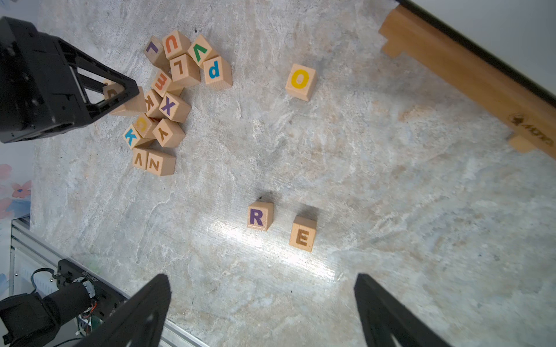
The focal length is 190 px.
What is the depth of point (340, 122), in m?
0.252
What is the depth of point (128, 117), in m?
0.361
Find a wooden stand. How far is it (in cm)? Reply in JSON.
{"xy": [415, 44], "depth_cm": 17.6}
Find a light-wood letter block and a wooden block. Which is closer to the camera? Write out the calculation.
Light-wood letter block: pixel (168, 133), depth ≈ 29.9 cm
Wooden block: pixel (302, 80), depth ≈ 23.4 cm
Comparison: 23.4 < 29.9
Closer to the camera: wooden block
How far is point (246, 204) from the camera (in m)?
0.302
